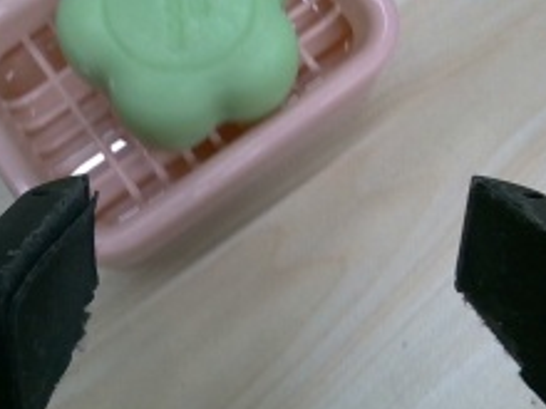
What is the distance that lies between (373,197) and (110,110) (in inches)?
3.56

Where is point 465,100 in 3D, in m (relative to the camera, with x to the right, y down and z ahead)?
(0.067, -0.037, 0.191)

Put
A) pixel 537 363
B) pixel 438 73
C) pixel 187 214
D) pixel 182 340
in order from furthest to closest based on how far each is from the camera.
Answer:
pixel 438 73, pixel 182 340, pixel 187 214, pixel 537 363

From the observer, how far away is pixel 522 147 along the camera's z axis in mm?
191

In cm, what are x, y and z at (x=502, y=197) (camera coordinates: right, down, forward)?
(3.6, -0.1, 8.9)

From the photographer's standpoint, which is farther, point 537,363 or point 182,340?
point 182,340

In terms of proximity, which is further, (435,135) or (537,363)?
(435,135)

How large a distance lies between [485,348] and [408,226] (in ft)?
0.147

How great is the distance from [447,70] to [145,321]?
5.29 inches

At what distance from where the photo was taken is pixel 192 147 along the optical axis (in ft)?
0.507

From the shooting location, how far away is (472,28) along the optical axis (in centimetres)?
19.5

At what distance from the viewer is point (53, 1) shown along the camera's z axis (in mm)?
155

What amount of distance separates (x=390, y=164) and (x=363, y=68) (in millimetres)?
41

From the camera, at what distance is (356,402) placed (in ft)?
0.568

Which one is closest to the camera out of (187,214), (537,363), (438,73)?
(537,363)

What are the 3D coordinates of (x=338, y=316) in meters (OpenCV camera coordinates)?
(0.021, 0.035, 0.176)

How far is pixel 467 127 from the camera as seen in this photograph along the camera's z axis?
0.624 ft

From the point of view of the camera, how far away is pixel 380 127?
0.187 m

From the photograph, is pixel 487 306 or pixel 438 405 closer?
pixel 487 306

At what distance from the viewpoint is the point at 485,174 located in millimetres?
188

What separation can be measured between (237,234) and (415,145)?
0.068 m

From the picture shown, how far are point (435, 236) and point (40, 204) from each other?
13.7 cm

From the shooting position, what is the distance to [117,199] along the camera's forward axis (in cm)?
15.9
